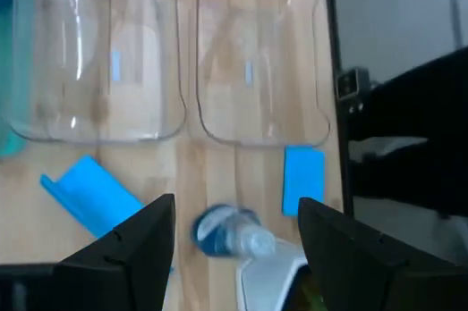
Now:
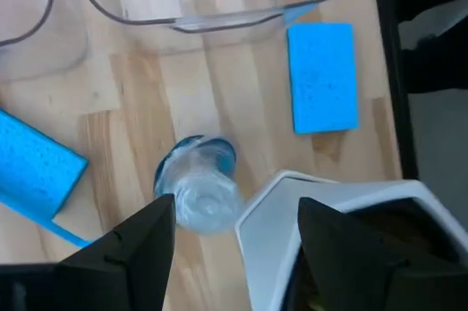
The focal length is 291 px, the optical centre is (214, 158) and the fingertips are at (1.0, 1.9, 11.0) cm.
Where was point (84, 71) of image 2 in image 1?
[157, 148]
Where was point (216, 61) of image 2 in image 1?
[240, 157]
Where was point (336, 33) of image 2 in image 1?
[314, 155]
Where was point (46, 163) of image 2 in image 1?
[118, 202]
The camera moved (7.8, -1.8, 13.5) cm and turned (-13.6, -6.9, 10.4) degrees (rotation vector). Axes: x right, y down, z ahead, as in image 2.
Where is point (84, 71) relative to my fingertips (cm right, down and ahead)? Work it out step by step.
In image 1: (157, 148)
Lens distortion: small
Without the rotation = (157, 148) rotated by (13.6, 6.9, -10.4) degrees = (184, 86)
Disparity in x = 184 - 84 = 100 px
Pixels from centre = 184 - 214 = -30 px
Depth = (focal length * move right - pixels from centre * move ahead) / disparity = (291 * 7.8 - (-30) * 13.5) / 100 = (2269.8 - (-405)) / 100 = 2674.8 / 100 = 26.7 cm
Right of the camera ~ -12.1 cm
Down from the camera ~ -8.1 cm
Offset = (right, down, depth) - fingertips = (-12.1, -8.1, 26.7) - (1.0, 1.9, 11.0) = (-13.1, -10.0, 15.7) cm
Between the fingers? no
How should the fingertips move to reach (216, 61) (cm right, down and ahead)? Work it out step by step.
In image 1: (240, 157)
Lens distortion: small
Without the rotation = (240, 157) rotated by (13.6, 6.9, -10.4) degrees = (270, 78)
Disparity in x = 270 - 216 = 54 px
Pixels from centre = 270 - 214 = 56 px
Depth = (focal length * move right - pixels from centre * move ahead) / disparity = (291 * 7.8 - 56 * 13.5) / 54 = (2269.8 - 756) / 54 = 1513.8 / 54 = 28.0 cm
Right of the camera = (x - centre x) * depth / focal length = (216 - 214) * 28.0 / 291 = 0.2 cm
Down from the camera = (y - centre y) * depth / focal length = (61 - 158) * 28.0 / 291 = -9.3 cm
Offset = (right, down, depth) - fingertips = (0.2, -9.3, 28.0) - (1.0, 1.9, 11.0) = (-0.8, -11.2, 17.0) cm
Between the fingers? no
